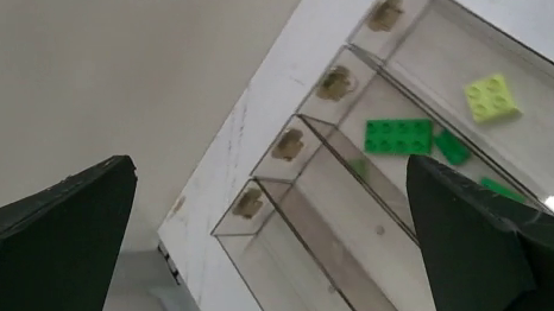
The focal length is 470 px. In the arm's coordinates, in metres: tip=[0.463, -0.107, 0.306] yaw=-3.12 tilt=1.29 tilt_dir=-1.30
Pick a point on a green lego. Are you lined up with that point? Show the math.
Green lego: at (389, 137)
Where the gripper would land, going straight down: (517, 219)
Offset right in the picture ≈ -0.094 m
Offset up in the picture ≈ 0.079 m
Picture right, in the arm's axes = (cos(yaw), sin(yaw)) = (cos(-3.12), sin(-3.12)) = (-1.000, -0.022)
Picture up, in the arm's axes = (-sin(yaw), cos(yaw)) = (0.022, -1.000)
Move = offset right × picture right + offset up × picture up = -0.094 × (-1.000, -0.022) + 0.079 × (0.022, -1.000) = (0.096, -0.077) m
Goal = tip + move = (0.463, -0.107) + (0.096, -0.077) = (0.559, -0.184) m
Distance to move = √(0.096² + (-0.077)²) = 0.123 m
Lined up (within 0.02 m)? 0.123 ≥ 0.02, so no
